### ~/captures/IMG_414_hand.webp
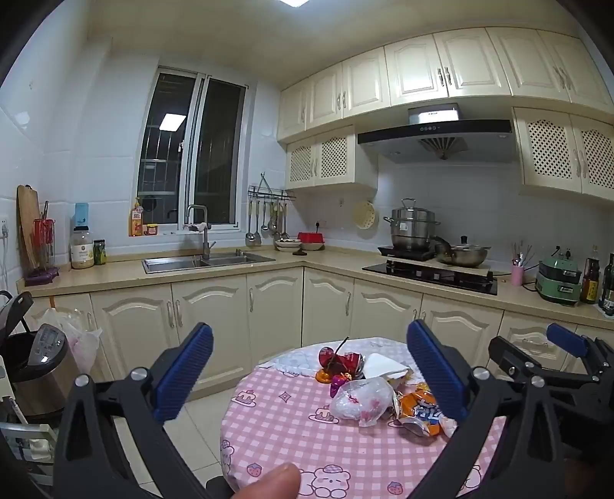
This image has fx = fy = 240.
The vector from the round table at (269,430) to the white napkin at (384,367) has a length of 27.1 cm.
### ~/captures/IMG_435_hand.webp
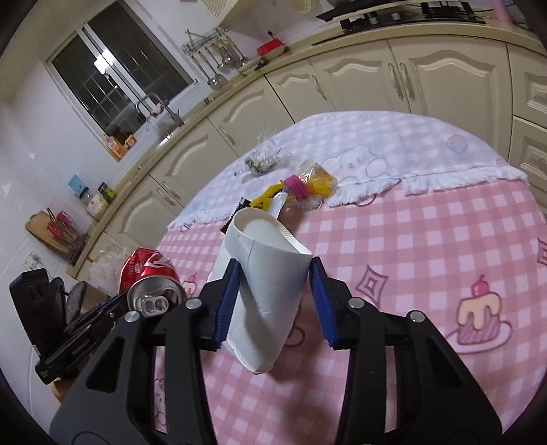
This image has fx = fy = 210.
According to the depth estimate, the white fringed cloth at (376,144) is 22.5 cm from the camera.
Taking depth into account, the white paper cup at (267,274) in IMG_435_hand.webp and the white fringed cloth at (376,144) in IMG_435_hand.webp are 20.7 cm apart.
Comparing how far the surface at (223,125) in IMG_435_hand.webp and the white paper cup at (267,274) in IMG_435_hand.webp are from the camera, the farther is the surface at (223,125) in IMG_435_hand.webp.
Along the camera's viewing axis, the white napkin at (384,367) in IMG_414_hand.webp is 45.1 cm out.
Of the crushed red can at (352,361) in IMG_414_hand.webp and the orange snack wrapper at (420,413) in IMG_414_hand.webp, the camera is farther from the crushed red can.
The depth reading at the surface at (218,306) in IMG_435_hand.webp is 8.0 cm.
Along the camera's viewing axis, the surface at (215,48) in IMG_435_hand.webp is 131.3 cm out.
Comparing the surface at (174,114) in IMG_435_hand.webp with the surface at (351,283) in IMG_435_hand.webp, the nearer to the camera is the surface at (351,283) in IMG_435_hand.webp.
